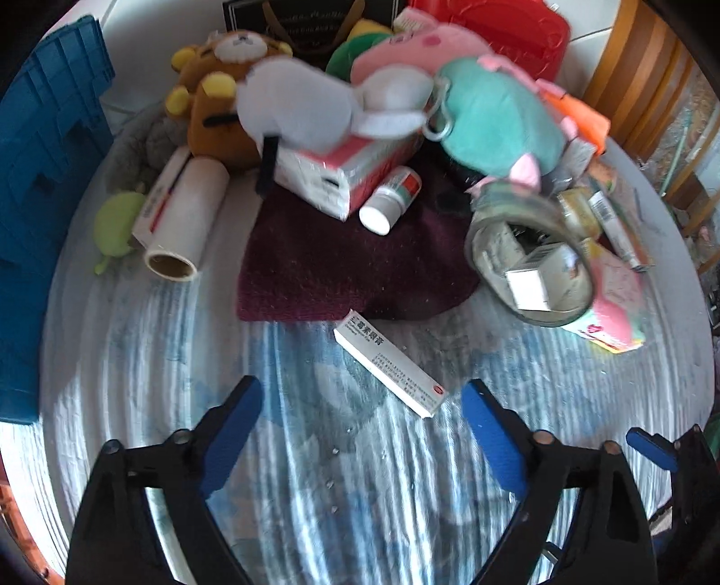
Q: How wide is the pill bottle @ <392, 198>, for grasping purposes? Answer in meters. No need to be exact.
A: 0.03 m
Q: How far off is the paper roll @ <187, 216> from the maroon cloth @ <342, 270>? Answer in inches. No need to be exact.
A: 5 in
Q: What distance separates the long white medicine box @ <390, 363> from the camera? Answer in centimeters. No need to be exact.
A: 17 cm
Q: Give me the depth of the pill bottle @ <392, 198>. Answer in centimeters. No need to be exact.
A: 19 cm
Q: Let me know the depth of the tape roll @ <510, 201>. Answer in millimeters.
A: 157 mm
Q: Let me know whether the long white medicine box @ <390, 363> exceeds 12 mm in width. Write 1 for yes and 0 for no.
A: 1
